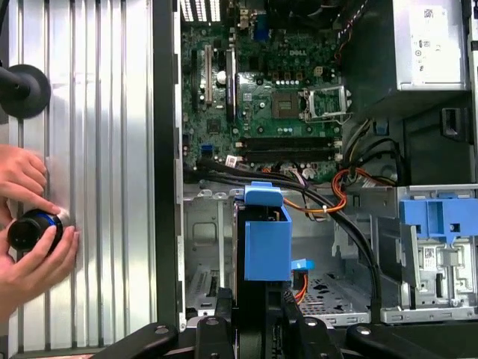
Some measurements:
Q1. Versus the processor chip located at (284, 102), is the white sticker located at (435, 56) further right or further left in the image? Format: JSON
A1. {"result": "right"}

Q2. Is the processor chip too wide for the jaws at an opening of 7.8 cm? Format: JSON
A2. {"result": false}

